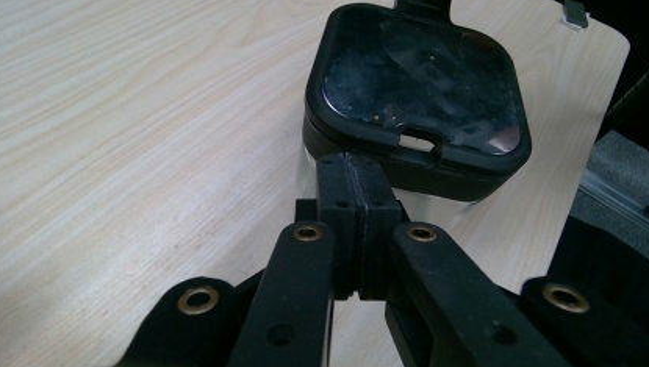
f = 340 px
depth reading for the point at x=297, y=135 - 0.210 m
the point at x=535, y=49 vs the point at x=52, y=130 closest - the point at x=52, y=130
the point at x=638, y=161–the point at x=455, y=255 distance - 1.544 m
